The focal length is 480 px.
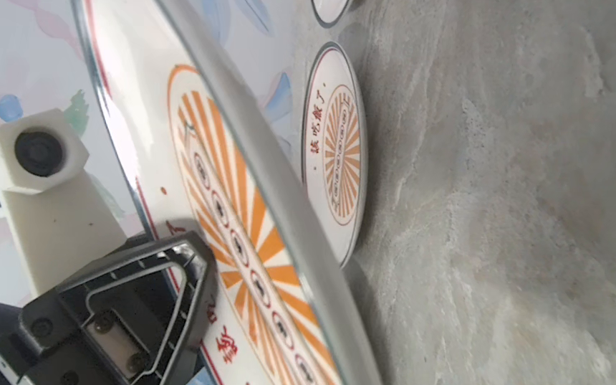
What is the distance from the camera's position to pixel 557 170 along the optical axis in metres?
0.17

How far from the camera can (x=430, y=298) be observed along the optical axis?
0.898 feet

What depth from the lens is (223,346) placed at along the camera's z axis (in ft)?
0.64

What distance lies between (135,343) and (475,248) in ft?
0.51

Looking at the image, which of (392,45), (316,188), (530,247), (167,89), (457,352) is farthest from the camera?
(316,188)

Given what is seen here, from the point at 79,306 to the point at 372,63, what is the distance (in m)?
0.24

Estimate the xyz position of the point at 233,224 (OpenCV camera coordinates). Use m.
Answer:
(-0.020, 0.009, 0.146)

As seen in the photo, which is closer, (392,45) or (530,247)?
(530,247)

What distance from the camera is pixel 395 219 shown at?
32.1cm

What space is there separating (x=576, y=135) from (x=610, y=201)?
0.03m

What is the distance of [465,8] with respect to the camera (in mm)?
228

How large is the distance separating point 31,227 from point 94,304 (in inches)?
1.91

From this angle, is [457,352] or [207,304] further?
[457,352]

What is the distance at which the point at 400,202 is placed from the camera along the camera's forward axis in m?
0.31

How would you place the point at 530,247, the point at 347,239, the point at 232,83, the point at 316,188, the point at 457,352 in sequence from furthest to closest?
the point at 316,188 → the point at 347,239 → the point at 457,352 → the point at 530,247 → the point at 232,83

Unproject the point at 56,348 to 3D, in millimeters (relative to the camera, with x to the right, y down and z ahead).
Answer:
(-100, 60, 220)

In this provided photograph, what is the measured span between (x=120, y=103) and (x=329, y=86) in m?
0.27

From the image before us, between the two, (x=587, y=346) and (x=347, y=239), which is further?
(x=347, y=239)

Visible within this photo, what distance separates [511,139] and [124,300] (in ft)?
0.58

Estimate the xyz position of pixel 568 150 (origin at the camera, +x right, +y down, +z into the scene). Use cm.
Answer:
(9.6, -1.5, 16.3)

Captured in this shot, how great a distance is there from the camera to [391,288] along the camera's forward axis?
1.084ft

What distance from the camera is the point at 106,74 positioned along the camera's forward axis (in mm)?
182

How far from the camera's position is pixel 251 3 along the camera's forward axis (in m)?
0.69
